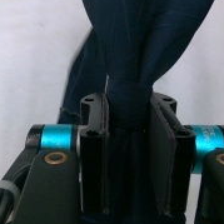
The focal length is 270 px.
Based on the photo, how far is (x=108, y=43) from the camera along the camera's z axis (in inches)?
3.61

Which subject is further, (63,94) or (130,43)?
(63,94)

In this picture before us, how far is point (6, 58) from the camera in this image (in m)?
0.17

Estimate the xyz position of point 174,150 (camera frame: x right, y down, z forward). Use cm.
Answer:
(1.7, 1.1, 7.7)

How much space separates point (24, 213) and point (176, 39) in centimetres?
7.1

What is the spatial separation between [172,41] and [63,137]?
0.158 feet

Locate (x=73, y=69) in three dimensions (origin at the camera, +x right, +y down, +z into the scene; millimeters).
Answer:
(-24, -26, 166)

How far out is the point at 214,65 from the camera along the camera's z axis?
0.16 m

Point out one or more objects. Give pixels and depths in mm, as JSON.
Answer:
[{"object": "cloth", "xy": [148, 9], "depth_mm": 90}]

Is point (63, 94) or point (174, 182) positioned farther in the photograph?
point (63, 94)

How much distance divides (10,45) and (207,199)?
153 mm

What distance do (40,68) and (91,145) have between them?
0.11 m

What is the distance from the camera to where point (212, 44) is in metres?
0.17

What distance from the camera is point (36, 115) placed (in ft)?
0.54

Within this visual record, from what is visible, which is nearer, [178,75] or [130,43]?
[130,43]

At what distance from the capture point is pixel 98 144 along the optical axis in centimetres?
7.7

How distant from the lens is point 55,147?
8.3 centimetres

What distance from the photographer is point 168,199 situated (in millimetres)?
82
